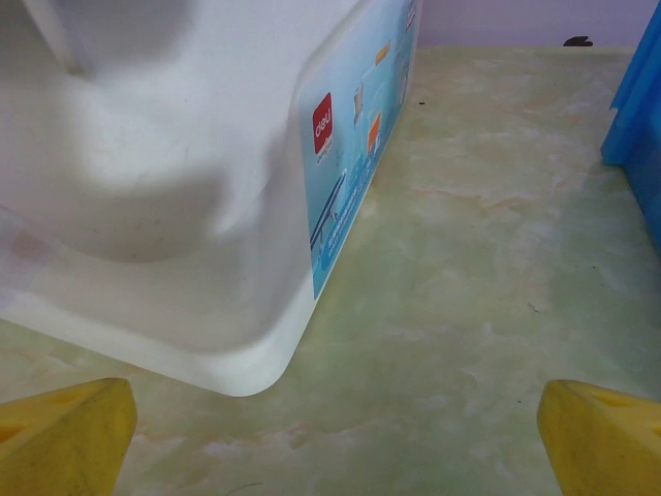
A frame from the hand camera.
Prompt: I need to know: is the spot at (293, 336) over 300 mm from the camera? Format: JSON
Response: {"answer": false}

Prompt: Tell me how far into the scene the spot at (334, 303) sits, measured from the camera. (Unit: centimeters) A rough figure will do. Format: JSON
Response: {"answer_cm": 20}

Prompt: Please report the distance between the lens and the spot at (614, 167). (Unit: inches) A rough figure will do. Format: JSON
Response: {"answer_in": 10}

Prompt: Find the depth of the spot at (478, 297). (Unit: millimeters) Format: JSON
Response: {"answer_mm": 195}

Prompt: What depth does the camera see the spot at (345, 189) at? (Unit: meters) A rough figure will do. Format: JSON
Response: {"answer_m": 0.18}

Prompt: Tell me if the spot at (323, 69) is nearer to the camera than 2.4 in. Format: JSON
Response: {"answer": false}

